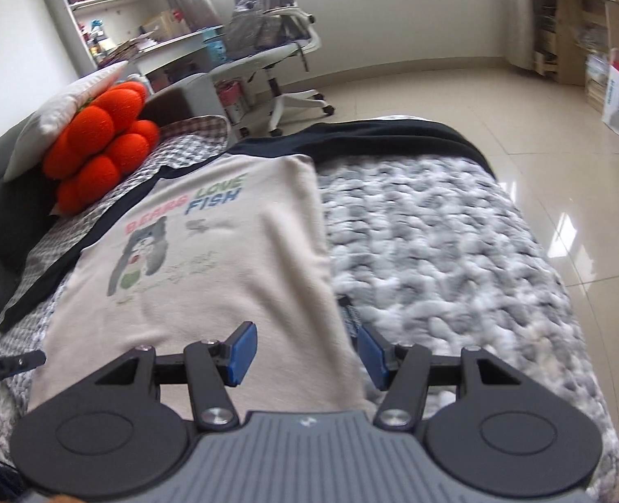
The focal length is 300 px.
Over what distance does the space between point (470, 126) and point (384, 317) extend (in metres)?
1.307

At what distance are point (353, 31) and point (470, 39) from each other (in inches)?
34.64

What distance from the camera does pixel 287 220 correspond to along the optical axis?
27.8 cm

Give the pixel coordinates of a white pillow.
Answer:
[59, 112]

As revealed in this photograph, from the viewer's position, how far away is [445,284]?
0.195m

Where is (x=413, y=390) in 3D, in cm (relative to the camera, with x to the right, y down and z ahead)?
(2.6, 3.4, 6.7)

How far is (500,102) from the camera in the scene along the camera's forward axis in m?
1.250

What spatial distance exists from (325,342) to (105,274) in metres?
0.326

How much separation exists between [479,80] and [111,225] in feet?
6.960

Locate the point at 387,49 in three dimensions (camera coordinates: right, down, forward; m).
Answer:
(0.569, -1.469, 1.800)

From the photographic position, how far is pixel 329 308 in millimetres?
193

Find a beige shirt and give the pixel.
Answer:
(206, 271)

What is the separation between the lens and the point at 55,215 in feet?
2.397

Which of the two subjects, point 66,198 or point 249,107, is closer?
point 66,198

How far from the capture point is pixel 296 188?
31.0cm

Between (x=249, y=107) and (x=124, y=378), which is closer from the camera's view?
(x=124, y=378)

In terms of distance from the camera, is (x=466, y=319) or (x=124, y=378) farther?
(x=466, y=319)

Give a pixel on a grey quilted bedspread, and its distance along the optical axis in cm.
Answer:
(435, 246), 22.2 cm

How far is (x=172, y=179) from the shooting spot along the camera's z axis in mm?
466

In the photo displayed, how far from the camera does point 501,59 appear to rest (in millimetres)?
1604

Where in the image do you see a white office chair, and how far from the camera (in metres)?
(280,54), 1.279 metres
